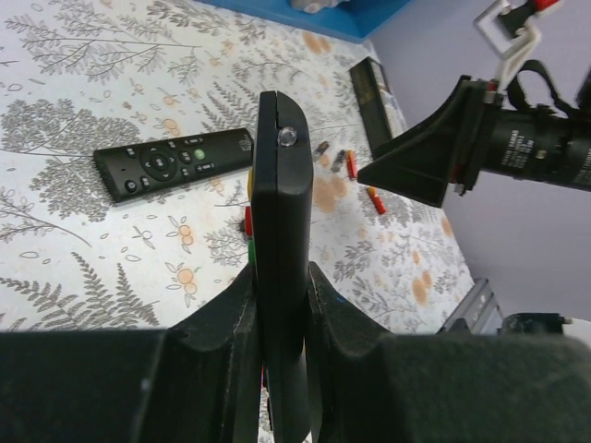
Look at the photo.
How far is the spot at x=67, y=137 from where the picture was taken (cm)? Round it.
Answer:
24 centimeters
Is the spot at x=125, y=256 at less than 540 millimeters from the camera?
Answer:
yes
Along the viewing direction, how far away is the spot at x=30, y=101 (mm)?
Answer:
234 millimeters
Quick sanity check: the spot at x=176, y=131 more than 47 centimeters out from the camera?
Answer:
no
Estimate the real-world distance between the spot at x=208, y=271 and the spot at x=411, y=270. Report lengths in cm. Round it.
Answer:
34 centimeters
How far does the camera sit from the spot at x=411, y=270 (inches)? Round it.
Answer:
21 inches
